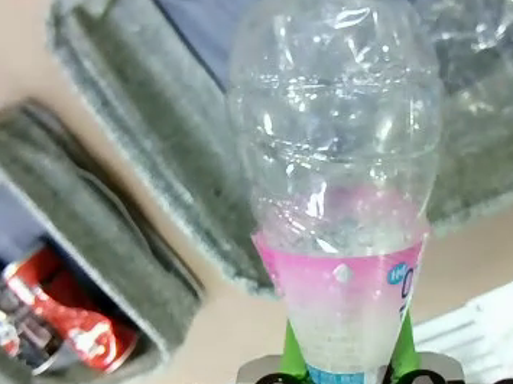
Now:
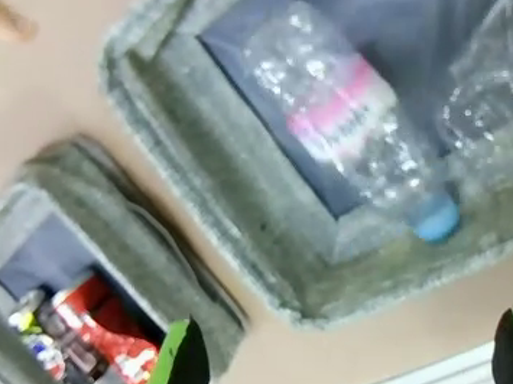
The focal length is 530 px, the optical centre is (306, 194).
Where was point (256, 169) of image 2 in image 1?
[210, 132]
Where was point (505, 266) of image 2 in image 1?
[471, 231]
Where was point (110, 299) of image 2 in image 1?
[61, 271]
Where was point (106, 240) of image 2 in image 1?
[54, 208]
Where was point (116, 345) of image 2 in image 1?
[69, 319]
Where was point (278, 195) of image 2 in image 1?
[232, 159]
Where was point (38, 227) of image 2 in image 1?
out of view
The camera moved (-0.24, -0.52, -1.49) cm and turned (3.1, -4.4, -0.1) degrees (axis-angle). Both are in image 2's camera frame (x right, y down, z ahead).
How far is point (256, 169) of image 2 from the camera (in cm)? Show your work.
Same point in image 1: (210, 132)
Lens distortion: small
With the camera's turn undone = (210, 132) rotated by (-3.1, 4.4, 0.1) degrees = (252, 161)
Shift in y = 161 − 169 = -8 px, too small to triangulate
Depth by eye ≈ 36.6 cm
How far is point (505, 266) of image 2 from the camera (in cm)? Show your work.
Same point in image 1: (471, 231)
Lens distortion: too large to triangulate
Depth by eye ≈ 37.2 cm
